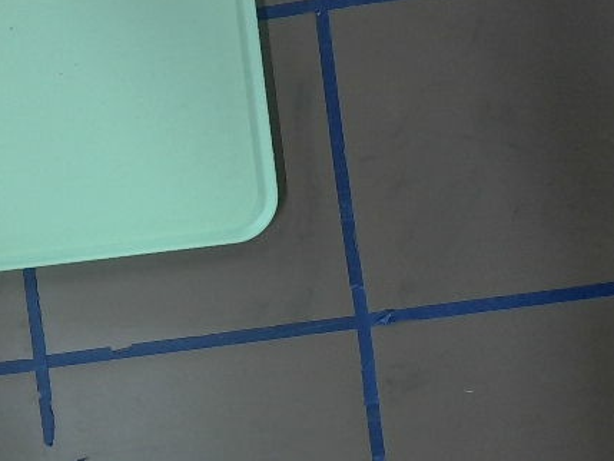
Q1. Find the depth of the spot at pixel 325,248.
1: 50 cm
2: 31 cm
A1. 1

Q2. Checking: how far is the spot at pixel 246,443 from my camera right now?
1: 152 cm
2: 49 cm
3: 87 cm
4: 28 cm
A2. 2

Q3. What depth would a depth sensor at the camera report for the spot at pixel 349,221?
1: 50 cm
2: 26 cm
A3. 1

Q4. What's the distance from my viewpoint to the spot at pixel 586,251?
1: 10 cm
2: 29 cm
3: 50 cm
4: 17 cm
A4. 3

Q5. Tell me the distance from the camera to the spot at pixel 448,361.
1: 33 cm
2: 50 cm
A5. 2

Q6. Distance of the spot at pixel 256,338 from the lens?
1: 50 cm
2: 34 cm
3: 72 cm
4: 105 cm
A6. 1

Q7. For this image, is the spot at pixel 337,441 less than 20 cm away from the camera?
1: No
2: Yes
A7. 1

